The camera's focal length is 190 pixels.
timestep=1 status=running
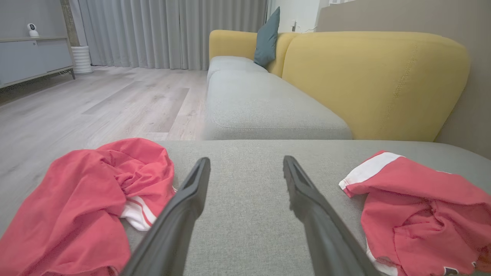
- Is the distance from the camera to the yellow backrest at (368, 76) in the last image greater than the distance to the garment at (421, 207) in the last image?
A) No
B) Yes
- B
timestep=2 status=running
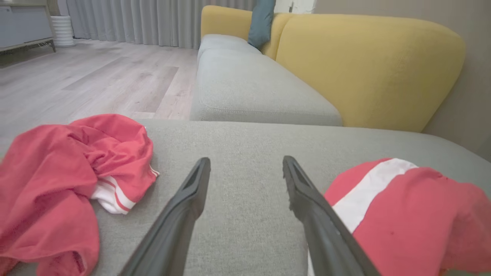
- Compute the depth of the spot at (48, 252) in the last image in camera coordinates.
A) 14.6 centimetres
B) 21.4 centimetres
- A
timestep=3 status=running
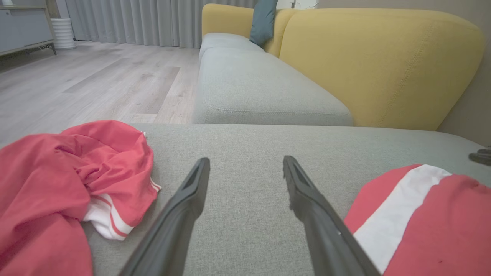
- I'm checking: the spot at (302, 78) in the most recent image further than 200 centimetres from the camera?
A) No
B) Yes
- A
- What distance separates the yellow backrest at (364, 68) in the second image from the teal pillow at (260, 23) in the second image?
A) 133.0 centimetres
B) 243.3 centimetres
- A
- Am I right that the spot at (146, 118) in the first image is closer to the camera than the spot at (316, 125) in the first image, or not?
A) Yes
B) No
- B
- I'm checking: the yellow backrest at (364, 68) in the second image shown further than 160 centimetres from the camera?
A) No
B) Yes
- A
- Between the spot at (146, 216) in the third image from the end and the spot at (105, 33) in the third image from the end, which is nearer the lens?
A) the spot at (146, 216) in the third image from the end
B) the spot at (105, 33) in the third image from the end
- A
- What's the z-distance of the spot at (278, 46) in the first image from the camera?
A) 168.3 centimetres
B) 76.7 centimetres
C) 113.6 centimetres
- A
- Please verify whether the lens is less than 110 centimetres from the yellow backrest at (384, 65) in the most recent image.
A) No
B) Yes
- B
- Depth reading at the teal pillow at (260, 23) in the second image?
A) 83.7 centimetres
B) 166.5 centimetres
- B
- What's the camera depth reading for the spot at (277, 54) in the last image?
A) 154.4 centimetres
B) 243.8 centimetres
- A
